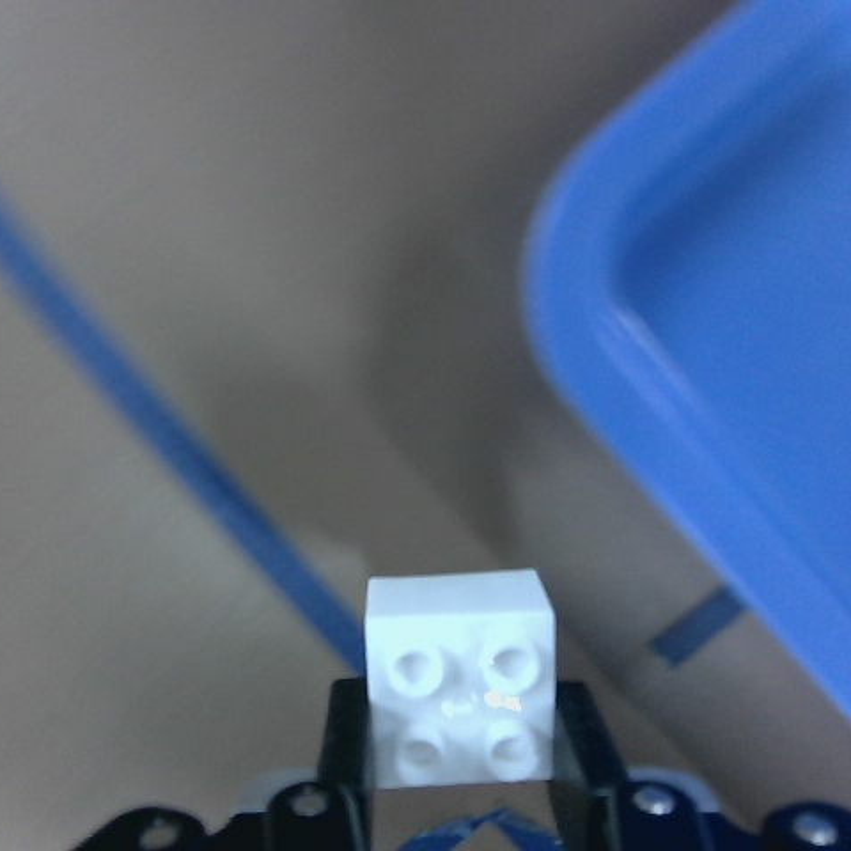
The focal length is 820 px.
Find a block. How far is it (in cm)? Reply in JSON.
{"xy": [460, 642], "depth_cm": 14.1}
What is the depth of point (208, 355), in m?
0.20
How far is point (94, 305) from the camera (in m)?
0.20
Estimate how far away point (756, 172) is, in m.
0.20
